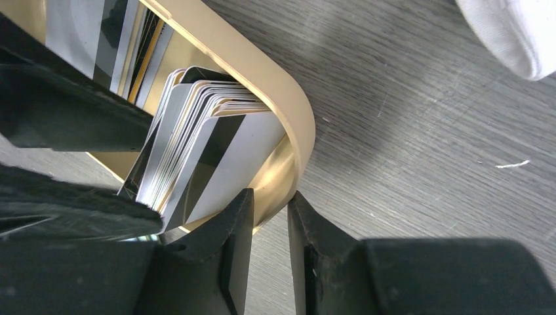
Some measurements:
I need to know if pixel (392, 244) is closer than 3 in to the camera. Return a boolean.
True
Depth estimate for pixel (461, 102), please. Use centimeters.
~12.5 cm
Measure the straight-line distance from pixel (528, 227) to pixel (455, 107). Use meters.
~0.076 m
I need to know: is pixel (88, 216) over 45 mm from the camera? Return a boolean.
True
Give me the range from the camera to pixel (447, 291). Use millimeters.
~30 mm
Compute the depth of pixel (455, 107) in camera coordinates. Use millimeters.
~127 mm
